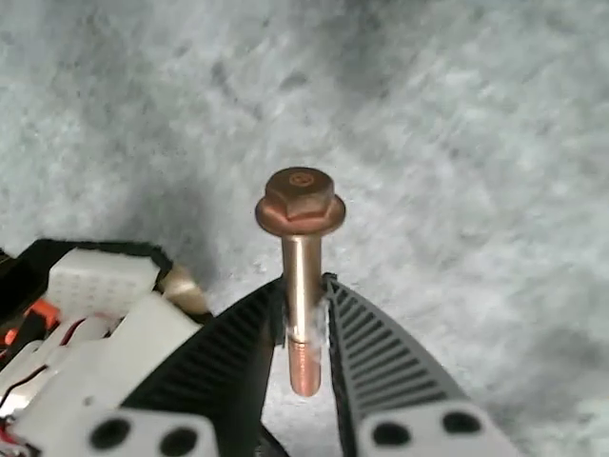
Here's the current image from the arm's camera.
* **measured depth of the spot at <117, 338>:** 217 millimeters.
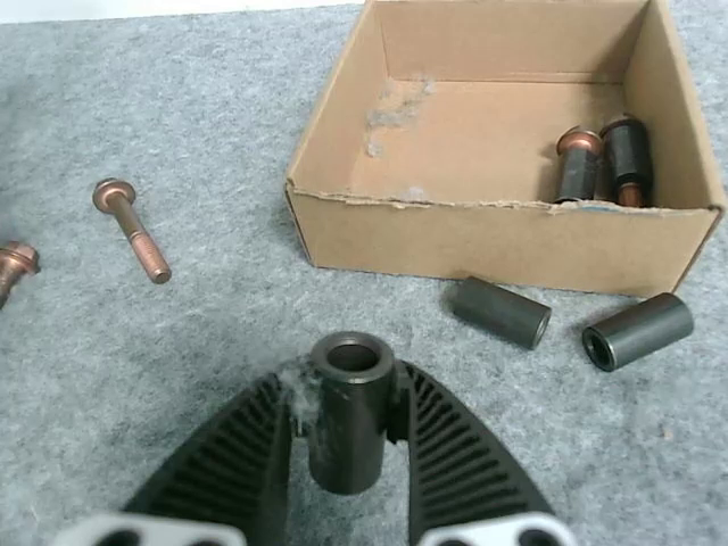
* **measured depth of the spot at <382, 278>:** 229 millimeters.
